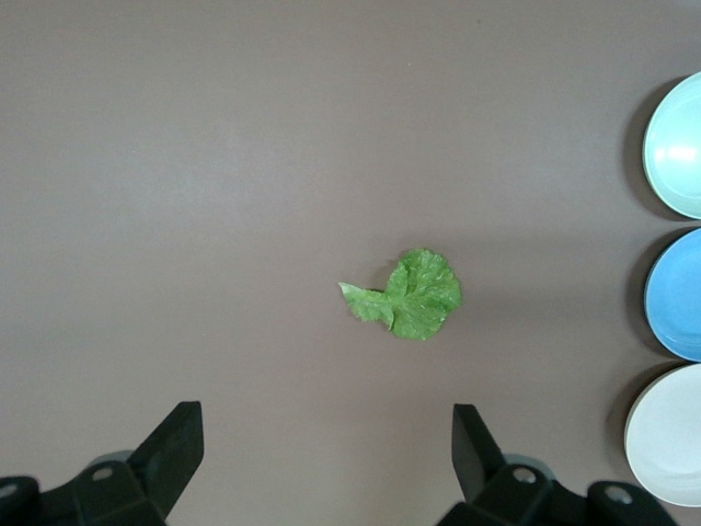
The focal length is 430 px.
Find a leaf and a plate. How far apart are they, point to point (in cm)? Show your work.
Leaf: at (420, 296), depth ≈ 60.0 cm
Plate: at (673, 136), depth ≈ 56.9 cm
Offset in the image plane ≈ 40.2 cm
Depth offset = 60.0 - 56.9 = 3.1 cm
Total distance = sqrt(offset in the image plane^2 + depth offset^2) = sqrt(40.2^2 + 3.1^2) = 40.3 cm
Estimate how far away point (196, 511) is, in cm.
65.7
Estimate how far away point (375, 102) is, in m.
0.57
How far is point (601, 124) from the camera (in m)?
0.58
